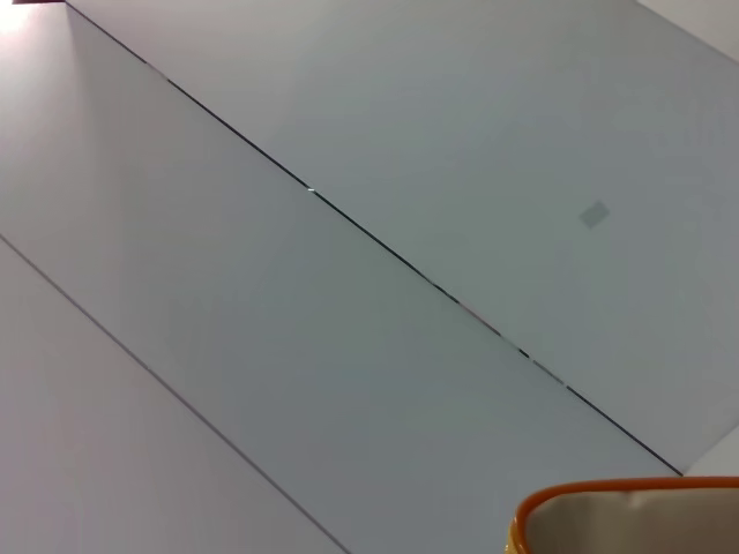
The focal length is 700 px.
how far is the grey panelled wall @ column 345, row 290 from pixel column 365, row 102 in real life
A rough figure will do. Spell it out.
Twenty-three centimetres

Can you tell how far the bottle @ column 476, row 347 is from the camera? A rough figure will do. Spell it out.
Not visible

